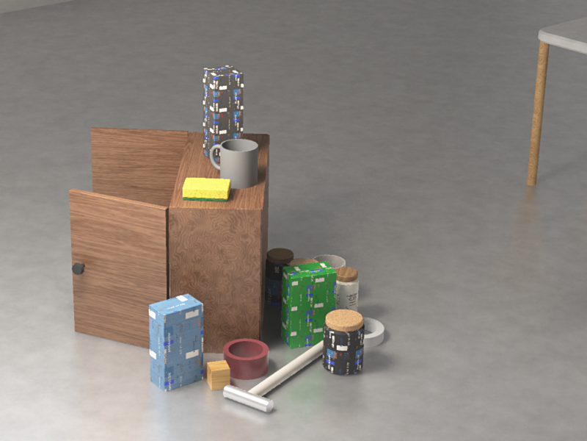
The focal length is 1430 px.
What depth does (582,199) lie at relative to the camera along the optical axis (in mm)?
4093

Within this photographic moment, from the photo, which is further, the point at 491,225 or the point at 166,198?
the point at 491,225

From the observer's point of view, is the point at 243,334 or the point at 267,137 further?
the point at 267,137

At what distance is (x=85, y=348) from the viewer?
3194 millimetres

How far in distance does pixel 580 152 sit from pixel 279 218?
1101 mm

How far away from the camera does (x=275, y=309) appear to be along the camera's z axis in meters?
3.396

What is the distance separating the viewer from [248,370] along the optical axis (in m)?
3.072

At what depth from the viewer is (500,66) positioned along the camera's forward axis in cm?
530.2

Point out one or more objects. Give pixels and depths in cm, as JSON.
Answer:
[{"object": "block", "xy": [219, 375], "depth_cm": 302.3}, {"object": "box", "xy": [221, 107], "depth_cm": 325.8}]

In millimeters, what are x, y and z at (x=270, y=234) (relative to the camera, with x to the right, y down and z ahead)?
(-61, 36, 3812)

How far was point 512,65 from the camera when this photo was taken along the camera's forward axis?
531.5 cm

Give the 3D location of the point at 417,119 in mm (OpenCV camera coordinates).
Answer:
(409, -332, 4717)

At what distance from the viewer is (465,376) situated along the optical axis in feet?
10.223

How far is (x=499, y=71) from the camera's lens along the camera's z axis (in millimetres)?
5241

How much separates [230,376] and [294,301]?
22.4 cm

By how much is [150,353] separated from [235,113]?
60.4cm

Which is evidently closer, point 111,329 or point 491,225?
point 111,329

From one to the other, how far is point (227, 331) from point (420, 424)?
1.644 ft
